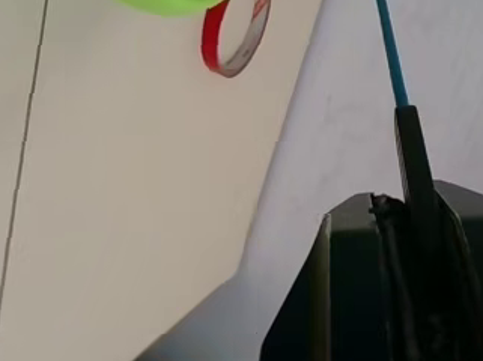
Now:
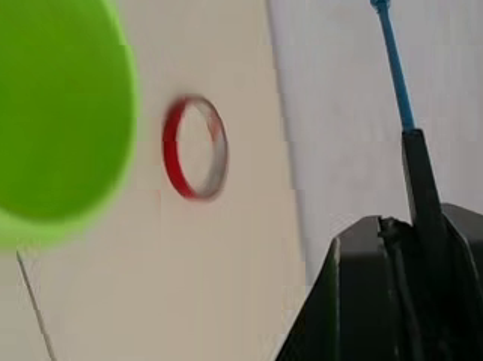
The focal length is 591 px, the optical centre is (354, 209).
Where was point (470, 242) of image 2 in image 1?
on the gripper
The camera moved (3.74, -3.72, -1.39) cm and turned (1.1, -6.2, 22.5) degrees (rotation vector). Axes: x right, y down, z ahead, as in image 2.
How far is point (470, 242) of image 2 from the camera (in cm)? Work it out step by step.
Match in image 1: it moves with the camera, so can't triangulate
Depth by eye ≈ 7.3 cm
